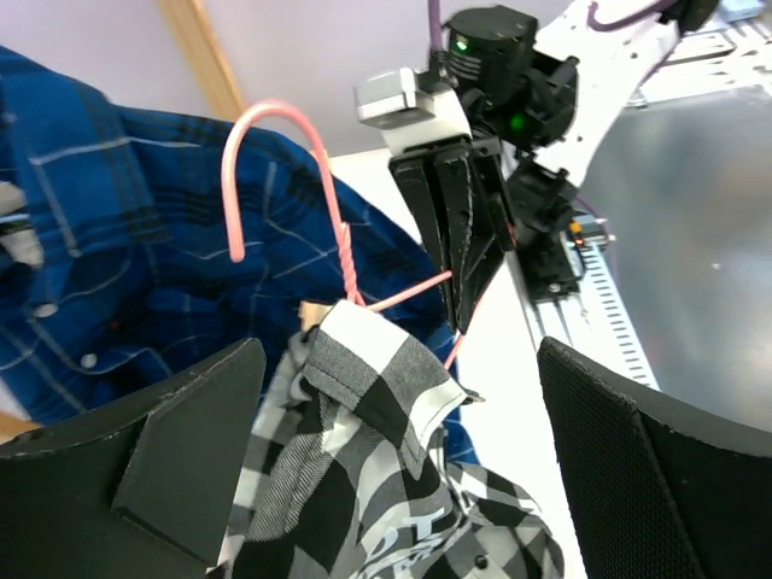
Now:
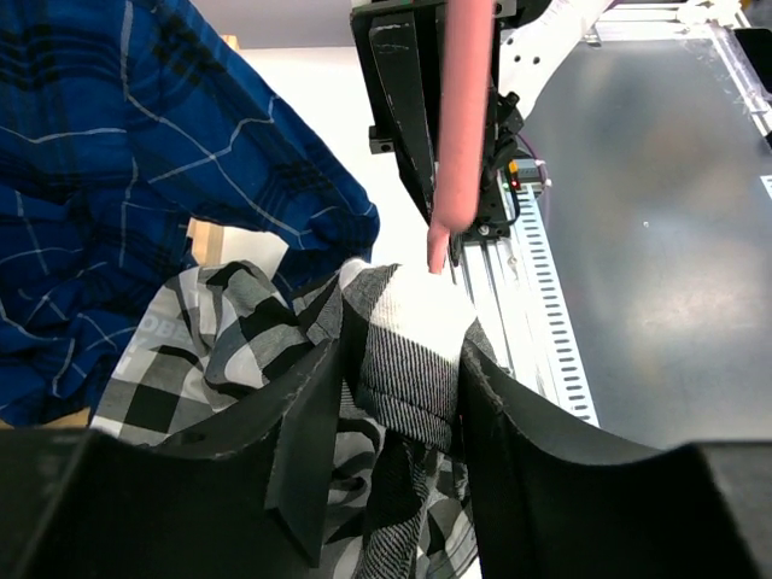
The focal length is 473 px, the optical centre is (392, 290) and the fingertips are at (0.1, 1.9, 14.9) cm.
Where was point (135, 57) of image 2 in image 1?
[275, 195]
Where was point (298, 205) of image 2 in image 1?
[390, 284]
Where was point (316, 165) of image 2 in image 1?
[402, 252]
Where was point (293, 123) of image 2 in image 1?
[383, 222]
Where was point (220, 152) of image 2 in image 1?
[329, 250]
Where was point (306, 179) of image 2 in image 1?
[395, 262]
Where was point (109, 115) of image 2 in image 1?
[253, 233]
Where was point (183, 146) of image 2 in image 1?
[303, 249]
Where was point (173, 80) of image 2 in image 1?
[298, 205]
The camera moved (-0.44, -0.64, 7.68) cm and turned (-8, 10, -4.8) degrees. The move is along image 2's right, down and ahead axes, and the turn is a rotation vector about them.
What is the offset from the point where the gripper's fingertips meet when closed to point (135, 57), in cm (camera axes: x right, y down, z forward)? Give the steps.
Same point in image 1: (275, 195)
Lens distortion: small
Corrected for the turn = (275, 195) rotated by (8, -10, 4.8) degrees = (188, 101)
Disparity in x = 188 - 135 = 53 px
Pixels from centre = 188 - 392 = -204 px
Depth = (focal length * move right - pixels from centre * move ahead) / disparity = (473 * (-0.44) - (-204) * 7.68) / 53 = (-208.12 - (-1566.72)) / 53 = 1358.6 / 53 = 25.6 cm
Right of the camera: about -14.1 cm
Down from the camera: about -12.8 cm
Offset = (right, down, depth) - fingertips = (-14.1, -12.8, 25.6) - (0.1, 1.9, 14.9) = (-14.2, -14.7, 10.7) cm
Is that point where the fingertips would close? no
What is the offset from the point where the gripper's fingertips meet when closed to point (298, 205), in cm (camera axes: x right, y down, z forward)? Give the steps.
Same point in image 1: (390, 284)
Lens distortion: small
Corrected for the turn = (390, 284) rotated by (8, -10, 4.8) degrees = (309, 213)
Disparity in x = 309 - 298 = 11 px
Pixels from centre = 309 - 392 = -83 px
Depth = (focal length * move right - pixels from centre * move ahead) / disparity = (473 * (-0.44) - (-83) * 7.68) / 11 = (-208.12 - (-637.44)) / 11 = 429.32 / 11 = 39.0 cm
Right of the camera = (x - centre x) * depth / focal length = (298 - 392) * 39.0 / 473 = -7.8 cm
Down from the camera = (y - centre y) * depth / focal length = (205 - 290) * 39.0 / 473 = -7.0 cm
Offset = (right, down, depth) - fingertips = (-7.8, -7.0, 39.0) - (0.1, 1.9, 14.9) = (-7.9, -8.9, 24.1) cm
Is that point where the fingertips would close? no
